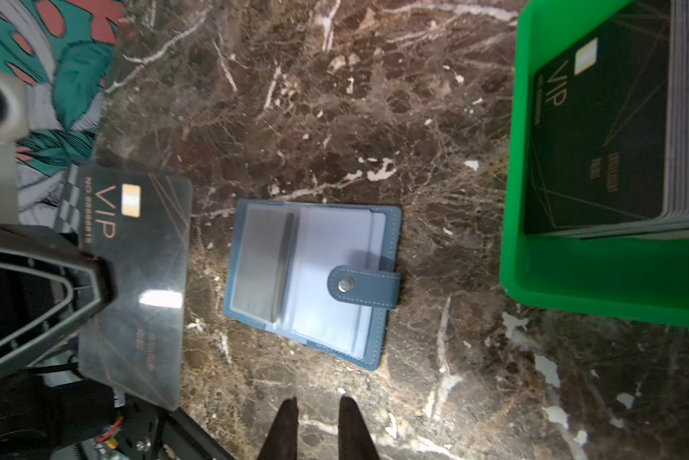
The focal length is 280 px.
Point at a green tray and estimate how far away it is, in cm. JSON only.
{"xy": [633, 279], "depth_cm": 12.5}
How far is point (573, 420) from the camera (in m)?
0.133
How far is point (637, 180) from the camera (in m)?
0.100
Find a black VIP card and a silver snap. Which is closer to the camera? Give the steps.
Black VIP card: at (595, 175), depth ≈ 11.4 cm
Silver snap: at (346, 282), depth ≈ 17.2 cm
Comparison: 11.4 < 17.2
Closer: black VIP card
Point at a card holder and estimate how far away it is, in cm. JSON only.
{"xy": [311, 284], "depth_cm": 21.1}
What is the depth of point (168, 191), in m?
0.102
